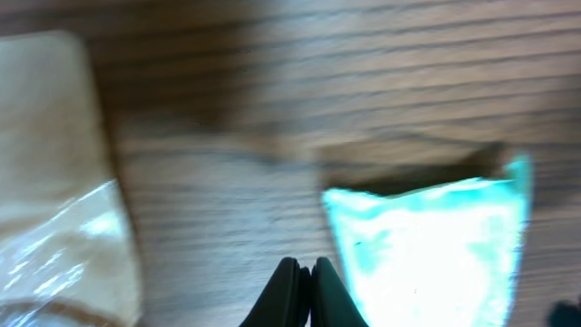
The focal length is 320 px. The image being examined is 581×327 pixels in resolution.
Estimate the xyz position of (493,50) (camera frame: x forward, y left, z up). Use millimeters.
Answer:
(113, -74, 41)

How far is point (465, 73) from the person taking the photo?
11.5cm

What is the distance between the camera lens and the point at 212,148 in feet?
0.37

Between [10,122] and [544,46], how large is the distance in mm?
183

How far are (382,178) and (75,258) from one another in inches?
4.77

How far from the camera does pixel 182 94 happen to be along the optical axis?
103mm

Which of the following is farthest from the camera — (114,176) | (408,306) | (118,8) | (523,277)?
(523,277)

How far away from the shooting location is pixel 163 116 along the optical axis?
0.345 ft

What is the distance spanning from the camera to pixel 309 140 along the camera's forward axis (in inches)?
4.60

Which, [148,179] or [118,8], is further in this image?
[148,179]

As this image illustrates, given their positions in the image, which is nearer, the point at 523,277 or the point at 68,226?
the point at 68,226

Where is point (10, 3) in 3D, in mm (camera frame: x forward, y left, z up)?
(86, 75, 43)

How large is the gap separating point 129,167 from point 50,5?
51 mm

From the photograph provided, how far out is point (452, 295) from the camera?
13.8cm

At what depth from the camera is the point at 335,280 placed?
7.7 cm

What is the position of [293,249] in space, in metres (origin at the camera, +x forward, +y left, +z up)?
(0.137, -0.001, -0.037)

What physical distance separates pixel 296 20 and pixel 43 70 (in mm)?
75

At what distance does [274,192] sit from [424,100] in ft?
0.22

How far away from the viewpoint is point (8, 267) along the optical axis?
11.4 centimetres

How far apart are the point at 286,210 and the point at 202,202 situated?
3.3cm

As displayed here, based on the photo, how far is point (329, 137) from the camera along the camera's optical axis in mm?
118

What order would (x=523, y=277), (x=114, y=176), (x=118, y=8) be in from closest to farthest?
(x=118, y=8) < (x=114, y=176) < (x=523, y=277)

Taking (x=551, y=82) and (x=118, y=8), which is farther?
(x=551, y=82)
